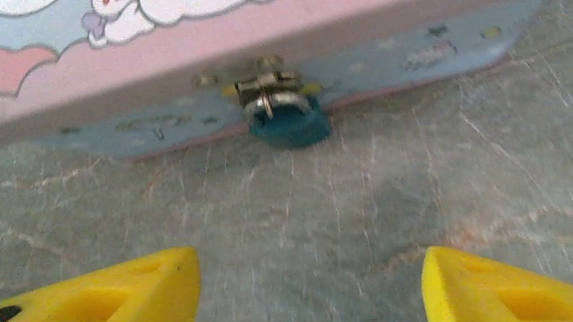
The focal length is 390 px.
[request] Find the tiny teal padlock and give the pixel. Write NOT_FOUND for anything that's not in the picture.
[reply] (290, 125)
